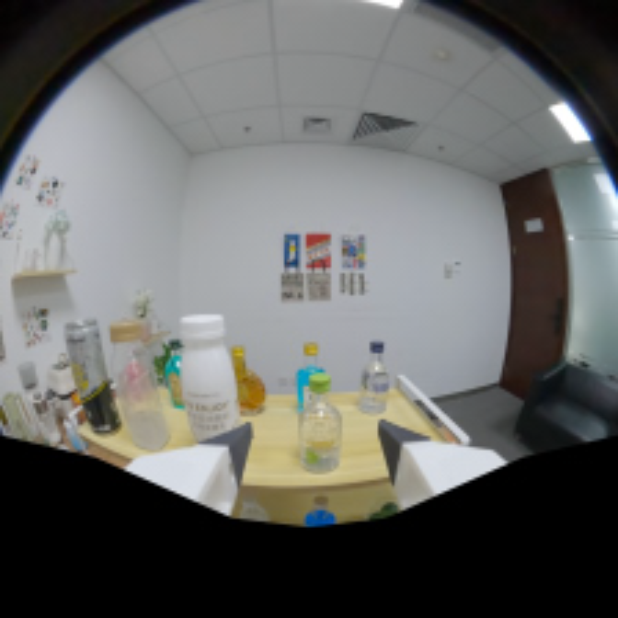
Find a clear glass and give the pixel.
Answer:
(142, 409)

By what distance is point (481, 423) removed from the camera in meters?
1.658

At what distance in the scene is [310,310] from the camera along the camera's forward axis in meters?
2.012

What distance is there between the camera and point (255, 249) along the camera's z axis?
6.349 feet

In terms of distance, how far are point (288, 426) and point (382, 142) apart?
7.746 feet

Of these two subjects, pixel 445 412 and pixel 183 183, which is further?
pixel 445 412

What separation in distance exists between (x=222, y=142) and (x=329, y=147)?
3.288 feet

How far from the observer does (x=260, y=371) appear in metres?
2.047

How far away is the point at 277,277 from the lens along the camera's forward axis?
196.9 cm

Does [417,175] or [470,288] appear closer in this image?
[417,175]

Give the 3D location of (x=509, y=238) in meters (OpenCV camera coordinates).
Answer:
(2.411, -0.872, 2.030)

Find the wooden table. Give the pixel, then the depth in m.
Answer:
(277,448), 0.233 m

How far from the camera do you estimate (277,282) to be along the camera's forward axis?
1974 mm

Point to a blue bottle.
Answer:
[310, 373]

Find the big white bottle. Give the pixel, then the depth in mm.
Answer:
[208, 376], 179 mm

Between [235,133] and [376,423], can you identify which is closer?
[376,423]

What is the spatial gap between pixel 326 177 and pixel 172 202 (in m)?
1.362

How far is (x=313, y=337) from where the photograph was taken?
2.038 meters

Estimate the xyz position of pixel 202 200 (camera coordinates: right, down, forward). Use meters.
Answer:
(-0.958, -0.999, 1.858)

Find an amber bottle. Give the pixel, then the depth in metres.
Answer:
(246,382), 0.299 metres

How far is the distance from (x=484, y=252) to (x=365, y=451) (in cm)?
270.3

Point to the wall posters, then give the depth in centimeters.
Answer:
(324, 266), 197.9 centimeters

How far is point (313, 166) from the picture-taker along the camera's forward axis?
6.170 feet
